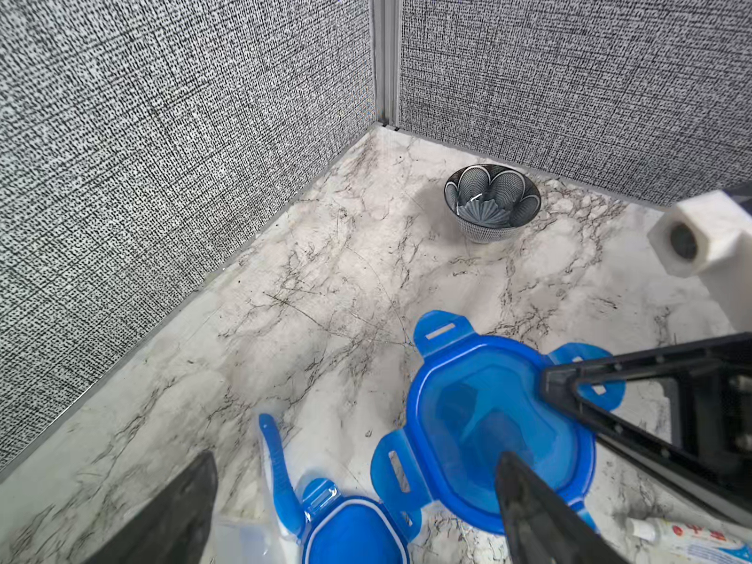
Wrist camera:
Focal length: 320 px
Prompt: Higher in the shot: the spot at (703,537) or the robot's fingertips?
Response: The robot's fingertips.

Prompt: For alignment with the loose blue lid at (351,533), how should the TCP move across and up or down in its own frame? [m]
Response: Right 0.003 m, then down 0.200 m.

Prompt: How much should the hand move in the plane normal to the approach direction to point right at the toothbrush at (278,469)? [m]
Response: Left 0.063 m, then down 0.177 m.

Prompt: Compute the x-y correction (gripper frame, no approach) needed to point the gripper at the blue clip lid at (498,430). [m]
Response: Right 0.072 m, then down 0.038 m.

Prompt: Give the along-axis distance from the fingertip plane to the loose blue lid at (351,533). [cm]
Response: Around 8.4 cm.

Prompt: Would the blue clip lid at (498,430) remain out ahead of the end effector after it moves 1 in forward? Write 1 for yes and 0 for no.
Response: 1

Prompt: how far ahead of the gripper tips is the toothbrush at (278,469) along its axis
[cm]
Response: Around 12.1 cm.

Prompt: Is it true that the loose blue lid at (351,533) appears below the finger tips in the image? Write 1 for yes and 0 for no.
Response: 1.

